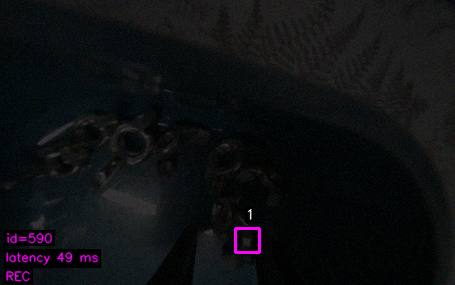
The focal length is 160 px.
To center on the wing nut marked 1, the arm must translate right.
